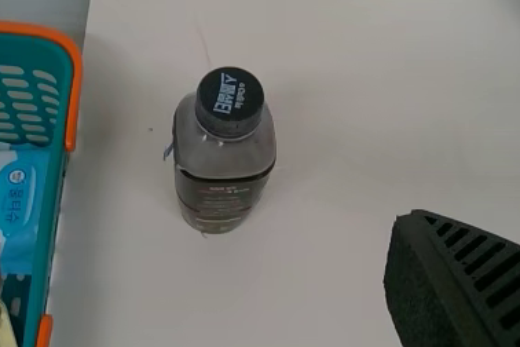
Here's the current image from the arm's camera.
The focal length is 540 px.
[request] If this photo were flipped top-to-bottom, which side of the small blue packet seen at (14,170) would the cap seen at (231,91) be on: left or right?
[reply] Right.
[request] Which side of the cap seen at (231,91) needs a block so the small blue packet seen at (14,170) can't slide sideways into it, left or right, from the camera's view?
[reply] Left.
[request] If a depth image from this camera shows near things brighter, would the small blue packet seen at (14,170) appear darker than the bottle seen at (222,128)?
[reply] Yes.
